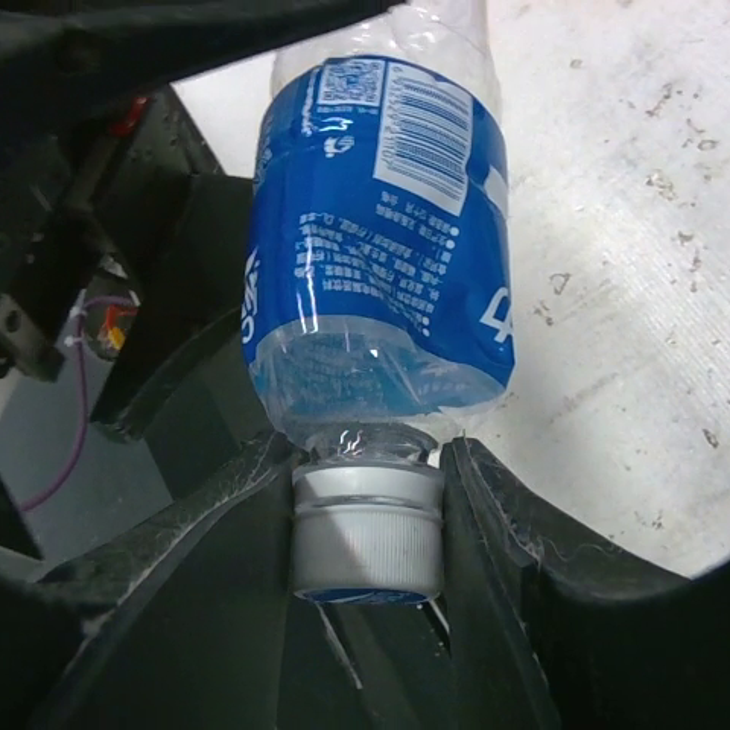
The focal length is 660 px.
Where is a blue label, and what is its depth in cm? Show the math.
Position in the image: (379, 209)
Endpoints: (254, 204), (505, 227)
Apparent span = √((505 − 254)² + (227 − 204)²) = 252 px
Physical span ≈ 5.5 cm
Distance = focal length × physical span / apparent span = 660 × 5.5 / 252 = 14.4 cm
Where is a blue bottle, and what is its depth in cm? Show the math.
Position in the image: (379, 297)
Endpoints: (244, 307), (508, 297)
Apparent span = √((508 − 244)² + (307 − 297)²) = 264 px
Physical span ≈ 5.6 cm
Distance = focal length × physical span / apparent span = 660 × 5.6 / 264 = 14.0 cm
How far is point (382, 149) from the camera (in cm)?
13.6
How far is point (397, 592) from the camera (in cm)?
11.7
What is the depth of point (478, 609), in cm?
8.9
